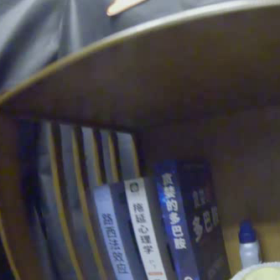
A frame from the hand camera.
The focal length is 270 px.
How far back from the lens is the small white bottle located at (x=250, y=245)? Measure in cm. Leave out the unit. 35.5
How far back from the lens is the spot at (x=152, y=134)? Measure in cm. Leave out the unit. 55.3
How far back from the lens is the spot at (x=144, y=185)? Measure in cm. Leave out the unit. 38.5
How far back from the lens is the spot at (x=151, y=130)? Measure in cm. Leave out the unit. 55.4
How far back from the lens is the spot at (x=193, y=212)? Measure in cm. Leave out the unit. 36.7
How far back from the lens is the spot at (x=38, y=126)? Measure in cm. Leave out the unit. 82.0
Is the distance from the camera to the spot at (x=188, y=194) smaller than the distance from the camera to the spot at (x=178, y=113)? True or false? true
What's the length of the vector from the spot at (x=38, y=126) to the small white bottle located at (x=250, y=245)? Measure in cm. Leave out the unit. 71.2
